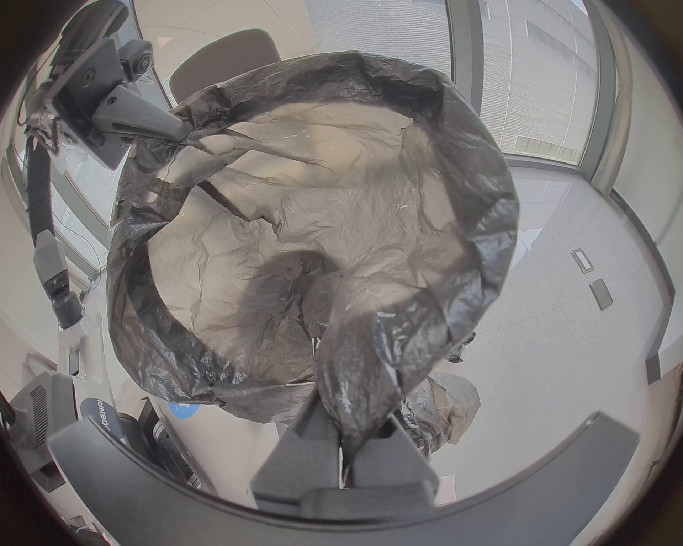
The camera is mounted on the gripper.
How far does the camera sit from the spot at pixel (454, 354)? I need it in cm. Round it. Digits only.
33
